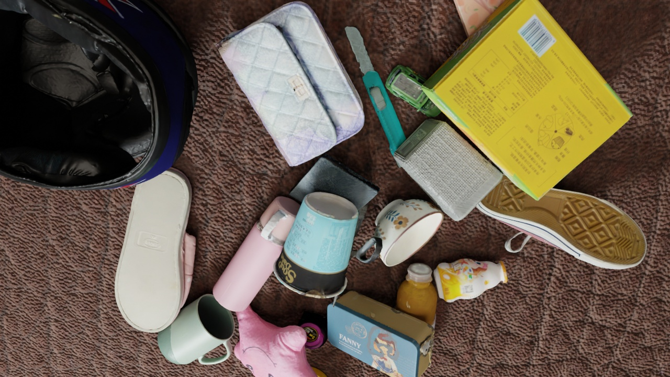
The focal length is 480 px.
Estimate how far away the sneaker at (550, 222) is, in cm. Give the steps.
Edge pixels: (496, 186), (645, 256)
True size parallel to the image plane ≈ 24.1 cm
Apparent size = √((645 − 496)² + (256 − 186)²) = 165 px
Depth = focal length × true size ÷ apparent size = 480 × 24.1 ÷ 165 = 70.1 cm
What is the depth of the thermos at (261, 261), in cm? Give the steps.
Edge pixels: (294, 200), (224, 307)
True size parallel to the image plane ≈ 19.8 cm
Apparent size = √((294 − 224)² + (307 − 200)²) = 128 px
Depth = focal length × true size ÷ apparent size = 480 × 19.8 ÷ 128 = 74.2 cm
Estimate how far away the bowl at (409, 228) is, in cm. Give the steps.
Edge pixels: (374, 221), (442, 221)
True size parallel to the image plane ≈ 10.1 cm
Apparent size = 442 − 374 = 68 px
Depth = focal length × true size ÷ apparent size = 480 × 10.1 ÷ 68 = 71.3 cm
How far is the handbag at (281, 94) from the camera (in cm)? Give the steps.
Edge pixels: (259, 18), (331, 148)
True size parallel to the image plane ≈ 19.8 cm
Apparent size = √((331 − 259)² + (148 − 18)²) = 149 px
Depth = focal length × true size ÷ apparent size = 480 × 19.8 ÷ 149 = 63.8 cm
